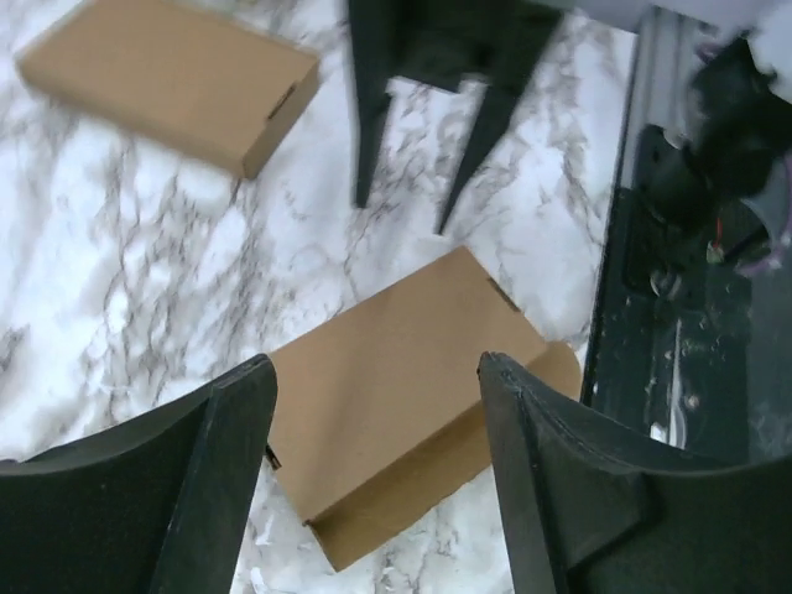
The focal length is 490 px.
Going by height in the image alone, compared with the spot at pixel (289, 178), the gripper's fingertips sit lower.
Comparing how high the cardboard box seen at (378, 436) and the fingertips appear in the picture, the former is lower.
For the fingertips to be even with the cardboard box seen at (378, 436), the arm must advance 3.4 cm.
